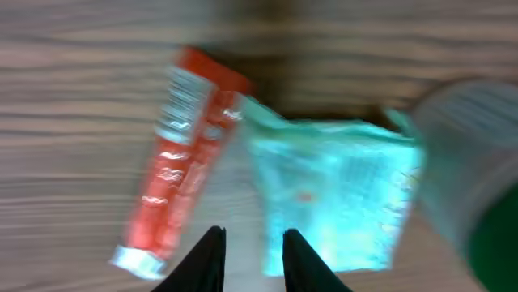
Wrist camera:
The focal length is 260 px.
Operator: Follow the gripper's pointing line: does it get within 22 millimetres of the barcode seen at (191,88)? Yes or no?
Robot: no
Operator: How do I reposition the tool tip sideways and up or down so it's aimed at the red packet seen at (207,88)? No need to be exact. Use a full sentence.
Robot: Aiming the tool tip at the red packet seen at (207,88) without moving forward requires 23 millimetres left and 45 millimetres up.
Operator: Report the distance the red packet seen at (207,88) lies ahead of the fingertips along the gripper's heading. No need to be exact. Use a full sentence.
Robot: The gripper's remaining advance to be level with the red packet seen at (207,88) is 49 millimetres.
Operator: Tell me how much farther the gripper must advance to line up with the barcode seen at (191,88). No need to be exact. Use a full sentence.
Robot: The gripper's remaining advance to be level with the barcode seen at (191,88) is 48 millimetres.
